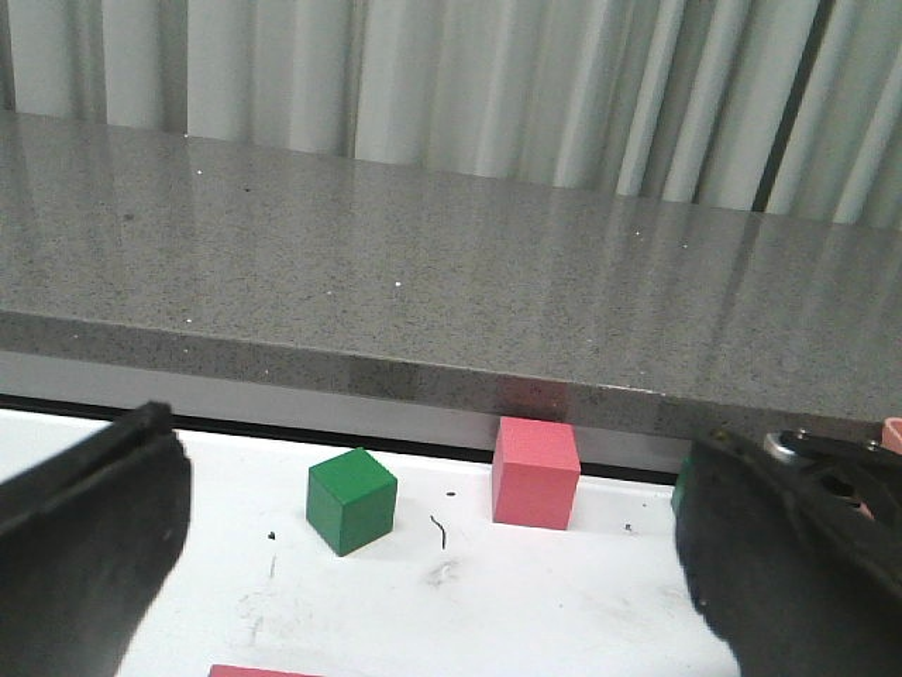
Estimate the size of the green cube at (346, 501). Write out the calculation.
Real size ~ 7.3 cm
Endpoints: (309, 520), (395, 477)
Size in the image = sqrt((395 - 309)**2 + (520 - 477)**2) = 96 px
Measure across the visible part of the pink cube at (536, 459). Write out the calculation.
Real size ~ 8.0 cm
Endpoints: (530, 524), (541, 422)
Size in the image = sqrt((541 - 530)**2 + (524 - 422)**2) = 103 px
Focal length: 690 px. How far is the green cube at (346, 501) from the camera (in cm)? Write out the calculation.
Distance from the camera = focal length * real size / size in the image = 690 * 7.3 / 96 = 52.5 cm
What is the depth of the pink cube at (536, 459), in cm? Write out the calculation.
Distance from the camera = focal length * real size / size in the image = 690 * 8.0 / 103 = 53.6 cm
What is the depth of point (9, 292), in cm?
59.2
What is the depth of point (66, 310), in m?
0.577
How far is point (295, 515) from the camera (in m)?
0.530
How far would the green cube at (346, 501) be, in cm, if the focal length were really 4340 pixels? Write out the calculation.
Distance from the camera = focal length * real size / size in the image = 4340 * 7.3 / 96 = 330.0 cm
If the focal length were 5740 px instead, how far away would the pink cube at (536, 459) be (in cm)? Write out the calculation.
Distance from the camera = focal length * real size / size in the image = 5740 * 8.0 / 103 = 445.8 cm
